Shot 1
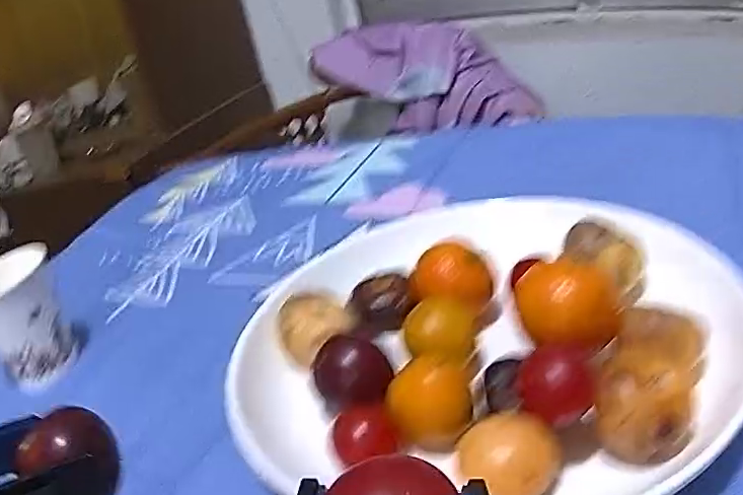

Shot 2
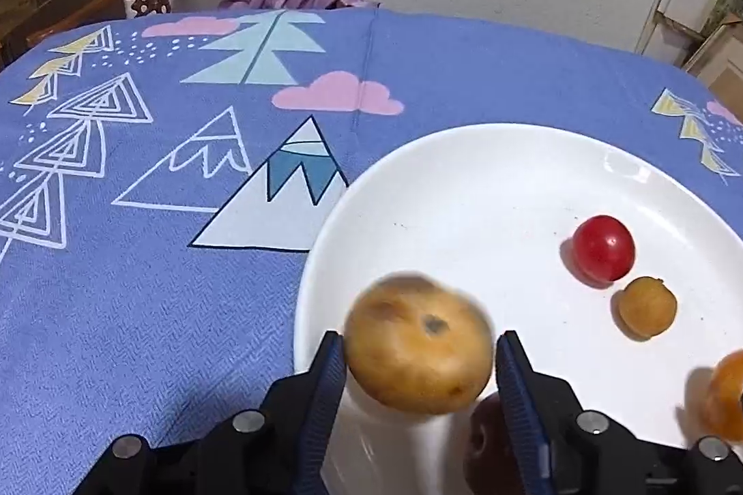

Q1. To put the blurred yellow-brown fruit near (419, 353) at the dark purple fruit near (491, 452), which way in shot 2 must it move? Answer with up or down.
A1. Down

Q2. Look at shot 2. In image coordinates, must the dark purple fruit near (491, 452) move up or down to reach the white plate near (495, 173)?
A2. Up

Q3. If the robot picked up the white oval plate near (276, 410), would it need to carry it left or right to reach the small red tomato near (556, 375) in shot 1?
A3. Right

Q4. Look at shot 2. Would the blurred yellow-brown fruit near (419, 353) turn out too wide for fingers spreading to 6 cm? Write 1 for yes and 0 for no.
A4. 0

